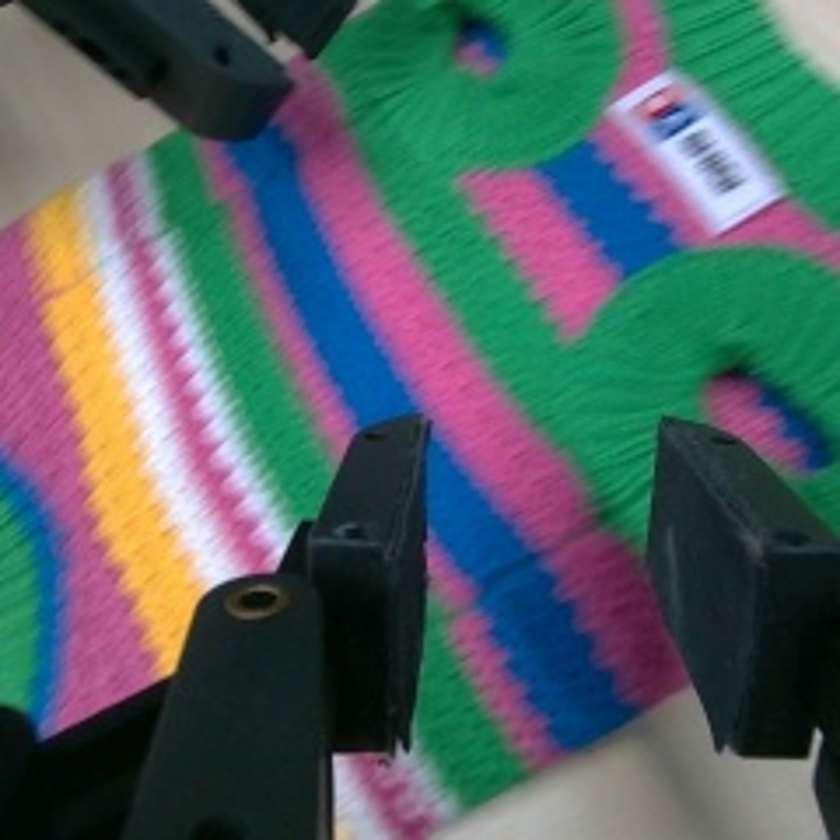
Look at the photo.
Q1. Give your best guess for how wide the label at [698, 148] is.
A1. Something like 0.7 inches.

